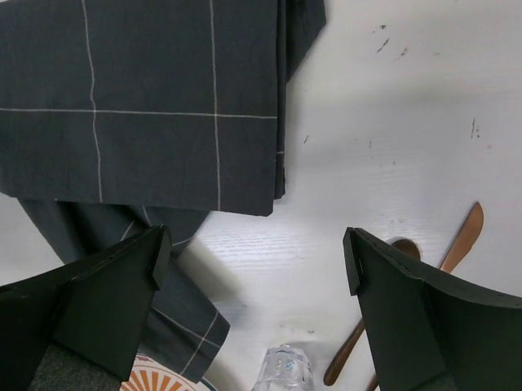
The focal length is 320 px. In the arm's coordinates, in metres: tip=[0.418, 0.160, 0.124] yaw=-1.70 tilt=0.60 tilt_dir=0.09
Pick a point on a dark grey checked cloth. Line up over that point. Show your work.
Dark grey checked cloth: at (139, 103)
Spot straight below the gripper: (280, 184)
Error right in the picture ≈ -0.099 m
Error up in the picture ≈ 0.059 m
Picture right, in the arm's axes = (cos(yaw), sin(yaw)) = (cos(-1.70), sin(-1.70)) = (-0.129, -0.992)
Picture up, in the arm's axes = (-sin(yaw), cos(yaw)) = (0.992, -0.129)
Move = error right × picture right + error up × picture up = -0.099 × (-0.129, -0.992) + 0.059 × (0.992, -0.129) = (0.071, 0.091) m
Target = tip + move = (0.418, 0.160) + (0.071, 0.091) = (0.489, 0.251) m
Length of the move = √(0.071² + 0.091²) = 0.115 m
Lined up already (within 0.02 m)? 0.115 ≥ 0.02, so no
